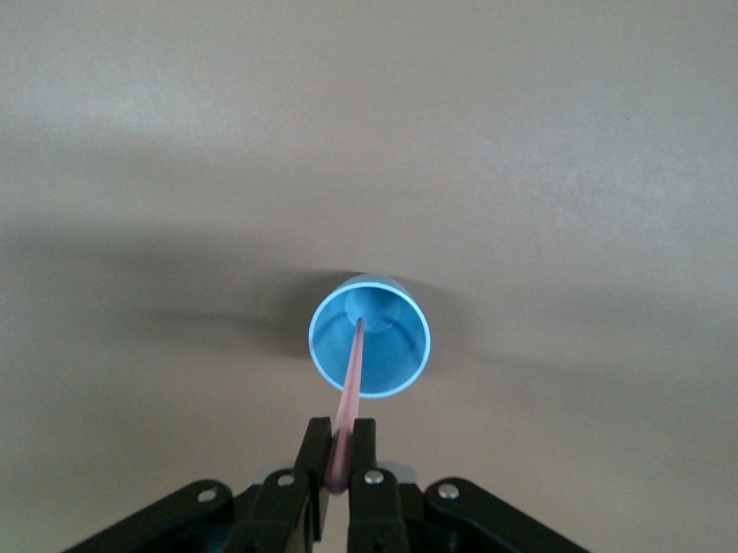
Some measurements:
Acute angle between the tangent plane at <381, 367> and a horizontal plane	83°
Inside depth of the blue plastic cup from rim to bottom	0.103 metres
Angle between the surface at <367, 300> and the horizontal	1°
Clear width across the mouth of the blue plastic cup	0.073 metres
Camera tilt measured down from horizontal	80°
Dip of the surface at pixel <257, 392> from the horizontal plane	0°
